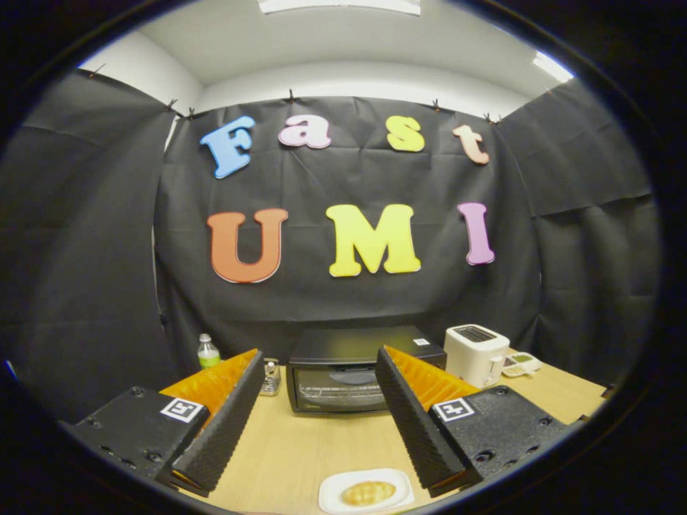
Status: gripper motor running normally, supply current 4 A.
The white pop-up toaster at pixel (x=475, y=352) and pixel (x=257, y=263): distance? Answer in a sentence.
The Euclidean distance from the white pop-up toaster at pixel (x=475, y=352) to pixel (x=257, y=263) measures 75.7 cm.
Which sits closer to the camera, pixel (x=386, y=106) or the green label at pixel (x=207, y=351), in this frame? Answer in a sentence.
Out of pixel (x=386, y=106) and the green label at pixel (x=207, y=351), closest to the camera is the green label at pixel (x=207, y=351).
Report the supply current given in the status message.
4 A
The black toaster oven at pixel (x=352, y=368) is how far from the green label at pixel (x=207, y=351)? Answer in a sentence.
The vector from the green label at pixel (x=207, y=351) to the black toaster oven at pixel (x=352, y=368) has a length of 36.7 cm.
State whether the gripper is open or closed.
It is open.
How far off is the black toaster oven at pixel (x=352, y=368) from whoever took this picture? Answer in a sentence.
Measured from the camera, the black toaster oven at pixel (x=352, y=368) is 40.1 cm away.
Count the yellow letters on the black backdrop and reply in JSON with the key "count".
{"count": 2}
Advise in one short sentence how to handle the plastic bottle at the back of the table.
Grip it gently around the middle and keep it upright so it doesn't tip or get crushed.
